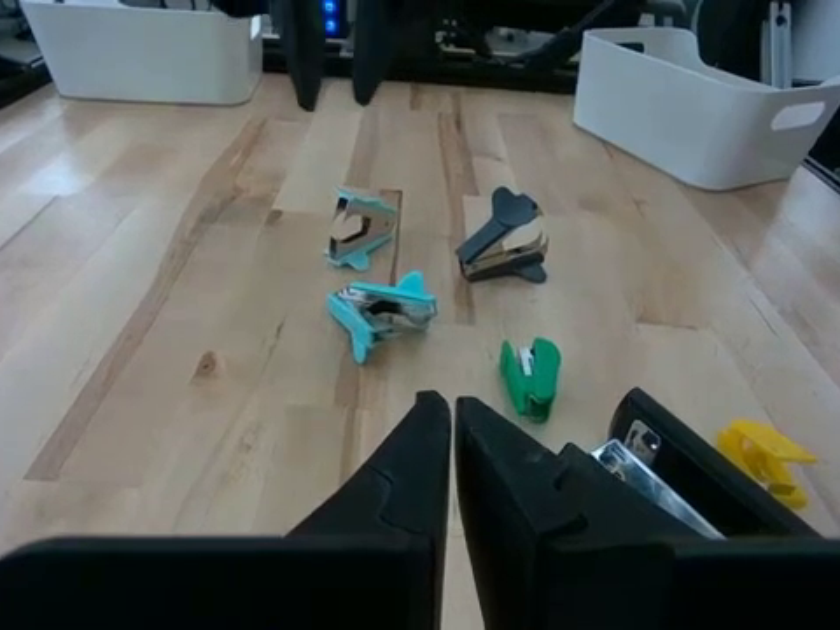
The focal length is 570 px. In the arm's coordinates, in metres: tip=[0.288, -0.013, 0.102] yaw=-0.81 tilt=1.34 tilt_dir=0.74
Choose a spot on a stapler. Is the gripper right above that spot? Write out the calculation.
Stapler: at (503, 251)
Going straight down, the gripper lands at: (417, 624)
Offset right in the image ~ 0.048 m
Offset up in the image ~ 0.192 m
Image right, in the arm's axes = (cos(yaw), sin(yaw)) = (cos(-0.81), sin(-0.81)) = (0.689, -0.724)
Image up, in the arm's axes = (-sin(yaw), cos(yaw)) = (0.724, 0.689)
Move = offset right * image right + offset up * image up = 0.048 * (0.689, -0.724) + 0.192 * (0.724, 0.689) = (0.172, 0.098) m
Goal = tip + move = (0.288, -0.013) + (0.172, 0.098) = (0.460, 0.085) m
Distance to move = sqrt(0.172**2 + 0.098**2) = 0.198 m
Lined up (within 0.02 m)? 0.198 >= 0.02, so no
